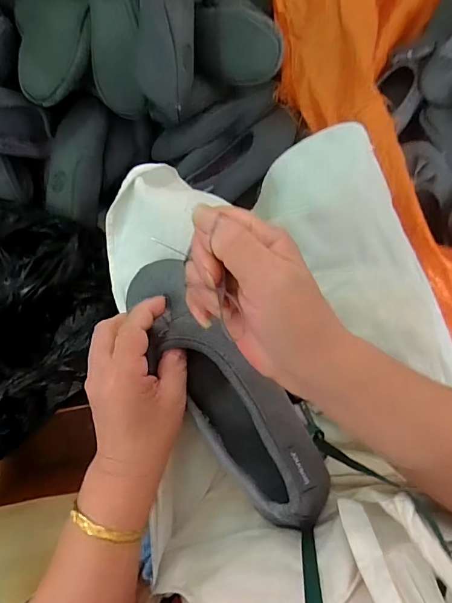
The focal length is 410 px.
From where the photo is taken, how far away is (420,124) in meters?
0.711

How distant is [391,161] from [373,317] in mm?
320

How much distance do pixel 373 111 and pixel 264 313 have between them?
493 mm

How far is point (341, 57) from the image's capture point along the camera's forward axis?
24.29 inches

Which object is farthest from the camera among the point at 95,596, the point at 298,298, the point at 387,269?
the point at 387,269

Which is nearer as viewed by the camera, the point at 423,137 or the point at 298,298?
the point at 298,298

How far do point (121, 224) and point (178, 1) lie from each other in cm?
36.4

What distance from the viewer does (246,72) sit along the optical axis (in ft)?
2.085

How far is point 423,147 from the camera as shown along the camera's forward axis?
0.687m

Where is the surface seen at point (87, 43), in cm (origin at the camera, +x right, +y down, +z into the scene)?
(-20.2, -37.7, 60.2)

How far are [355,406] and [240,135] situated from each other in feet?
1.800

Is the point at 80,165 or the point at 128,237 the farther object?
the point at 80,165

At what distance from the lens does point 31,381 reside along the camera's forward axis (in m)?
0.487

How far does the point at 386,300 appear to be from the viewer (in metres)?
0.375

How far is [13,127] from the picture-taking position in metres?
0.687

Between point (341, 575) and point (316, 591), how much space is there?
0.018 meters

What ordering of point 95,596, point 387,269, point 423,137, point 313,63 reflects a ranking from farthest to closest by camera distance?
1. point 423,137
2. point 313,63
3. point 387,269
4. point 95,596

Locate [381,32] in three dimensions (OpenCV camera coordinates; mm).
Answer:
(276, -476, 729)

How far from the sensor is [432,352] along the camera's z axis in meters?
0.389

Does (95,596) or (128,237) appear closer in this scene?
(95,596)

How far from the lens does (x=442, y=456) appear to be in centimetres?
26.3

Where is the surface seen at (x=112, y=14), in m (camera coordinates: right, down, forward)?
(-0.157, -0.396, 0.566)

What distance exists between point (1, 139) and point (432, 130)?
72.1 cm
